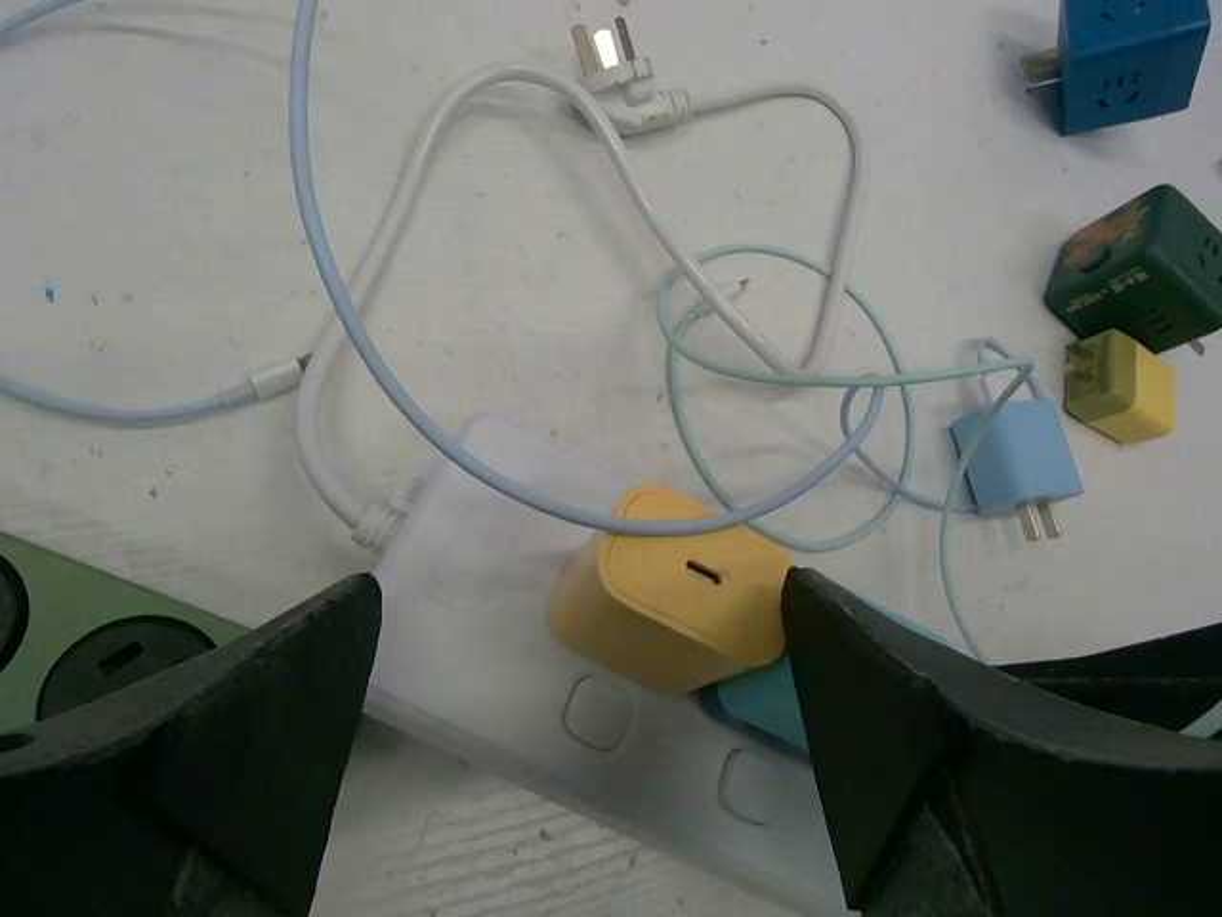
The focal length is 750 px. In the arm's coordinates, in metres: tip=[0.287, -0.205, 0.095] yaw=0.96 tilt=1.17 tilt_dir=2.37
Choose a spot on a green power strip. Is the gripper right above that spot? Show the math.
Green power strip: at (86, 631)
Spot straight below the gripper: (580, 588)
Gap right in the picture ~ -0.097 m
Gap up in the picture ~ -0.007 m
Picture right, in the arm's axes = (cos(yaw), sin(yaw)) = (cos(0.96), sin(0.96)) = (0.574, 0.819)
Picture up, in the arm's axes = (-sin(yaw), cos(yaw)) = (-0.819, 0.574)
Move = gap right * picture right + gap up * picture up = -0.097 * (0.574, 0.819) + (-0.007) * (-0.819, 0.574) = (-0.050, -0.083) m
New position = tip + move = (0.287, -0.205) + (-0.050, -0.083) = (0.237, -0.288) m
Length of the move = sqrt((-0.050)**2 + (-0.083)**2) = 0.097 m
Lined up (within 0.02 m)? 0.097 >= 0.02, so no
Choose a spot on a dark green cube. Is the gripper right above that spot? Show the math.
Dark green cube: at (1138, 272)
Spot straight below the gripper: (580, 588)
Gap right in the picture ~ 0.281 m
Gap up in the picture ~ 0.161 m
Picture right, in the arm's axes = (cos(yaw), sin(yaw)) = (cos(0.96), sin(0.96)) = (0.574, 0.819)
Picture up, in the arm's axes = (-sin(yaw), cos(yaw)) = (-0.819, 0.574)
Move = gap right * picture right + gap up * picture up = 0.281 * (0.574, 0.819) + 0.161 * (-0.819, 0.574) = (0.029, 0.323) m
New position = tip + move = (0.287, -0.205) + (0.029, 0.323) = (0.316, 0.118) m
Length of the move = sqrt(0.029**2 + 0.323**2) = 0.324 m
Lined up (within 0.02 m)? 0.324 >= 0.02, so no
